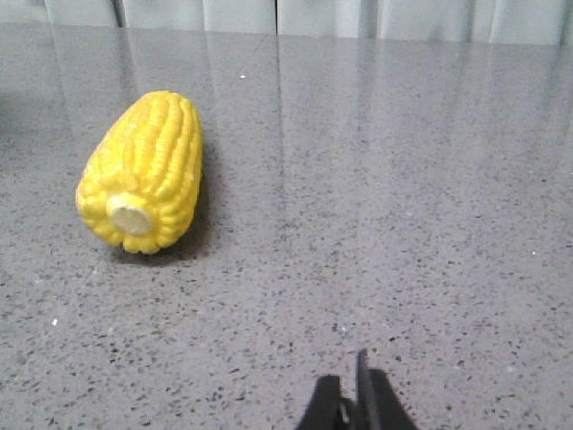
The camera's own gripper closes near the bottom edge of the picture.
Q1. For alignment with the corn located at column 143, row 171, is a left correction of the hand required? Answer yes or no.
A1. yes

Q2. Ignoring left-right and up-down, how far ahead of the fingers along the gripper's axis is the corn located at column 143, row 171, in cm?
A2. 15.0

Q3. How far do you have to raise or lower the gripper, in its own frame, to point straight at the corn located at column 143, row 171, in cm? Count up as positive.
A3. 2.0

